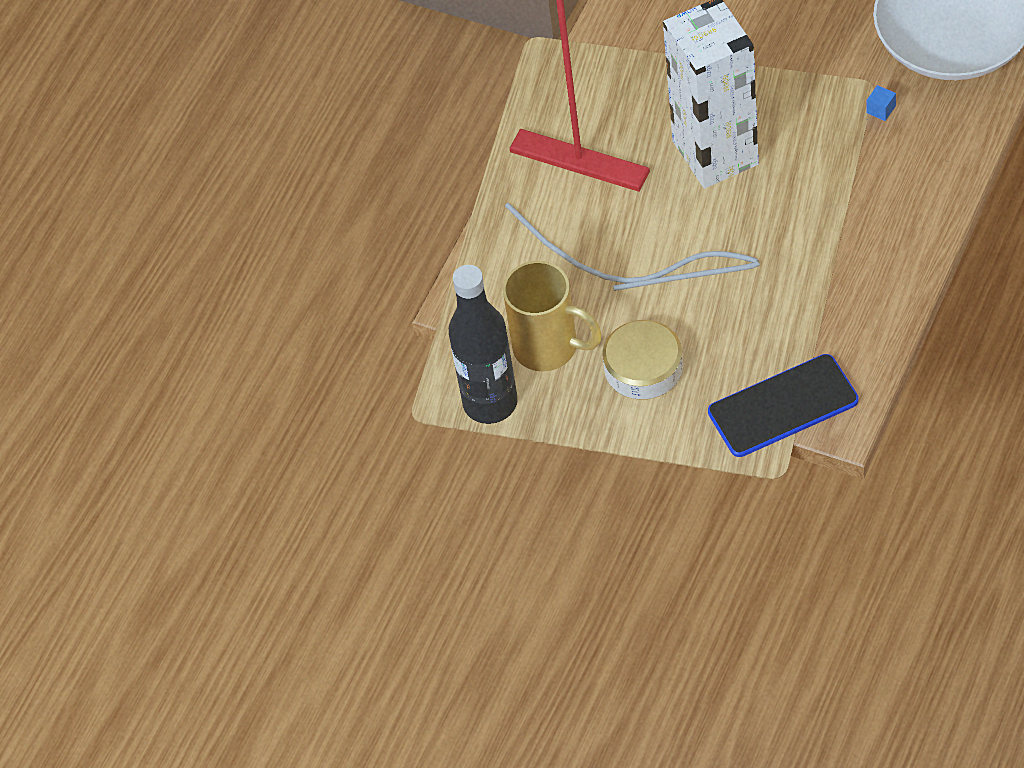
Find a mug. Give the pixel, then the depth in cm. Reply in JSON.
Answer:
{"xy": [544, 316], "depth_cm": 320.4}

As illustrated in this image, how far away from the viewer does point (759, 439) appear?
3.21m

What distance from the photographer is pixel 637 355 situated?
3.25m

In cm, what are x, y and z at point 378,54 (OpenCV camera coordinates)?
(-19.5, -48.1, 443.9)

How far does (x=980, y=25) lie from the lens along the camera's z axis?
349.3 cm

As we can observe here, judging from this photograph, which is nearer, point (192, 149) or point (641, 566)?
point (641, 566)

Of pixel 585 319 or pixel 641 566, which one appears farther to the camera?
pixel 641 566

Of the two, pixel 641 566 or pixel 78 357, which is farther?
pixel 78 357

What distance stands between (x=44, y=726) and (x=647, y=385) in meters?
1.08

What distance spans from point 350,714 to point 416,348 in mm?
558

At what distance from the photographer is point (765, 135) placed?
3437 mm

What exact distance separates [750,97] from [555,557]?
33.78 inches

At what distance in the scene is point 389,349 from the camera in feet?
13.62

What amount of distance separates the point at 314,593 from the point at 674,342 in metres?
0.88

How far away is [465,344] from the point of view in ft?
10.31

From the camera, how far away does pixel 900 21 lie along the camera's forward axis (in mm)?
3497

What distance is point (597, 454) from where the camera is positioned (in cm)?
402.8

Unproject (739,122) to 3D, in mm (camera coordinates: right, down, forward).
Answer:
(249, -287, 3337)
